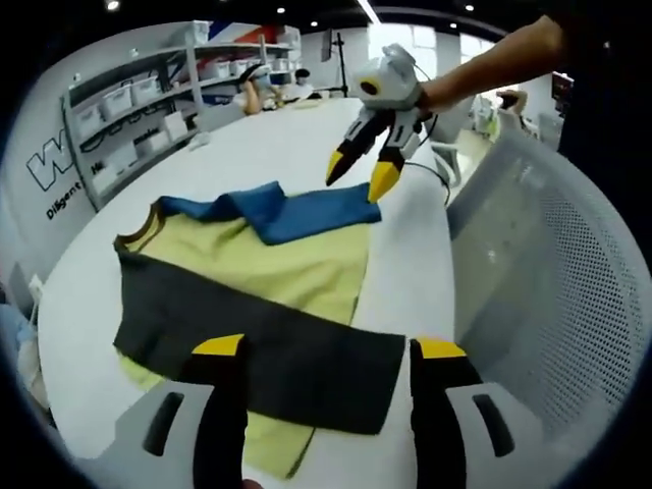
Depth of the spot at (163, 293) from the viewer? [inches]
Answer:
7.8 in
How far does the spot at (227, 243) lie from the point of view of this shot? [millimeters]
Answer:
267 mm
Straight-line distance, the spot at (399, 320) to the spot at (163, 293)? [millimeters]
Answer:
264 mm
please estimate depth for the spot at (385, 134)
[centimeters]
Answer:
58.2 cm
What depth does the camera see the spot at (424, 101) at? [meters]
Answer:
0.221 m
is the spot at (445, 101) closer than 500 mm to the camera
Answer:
yes
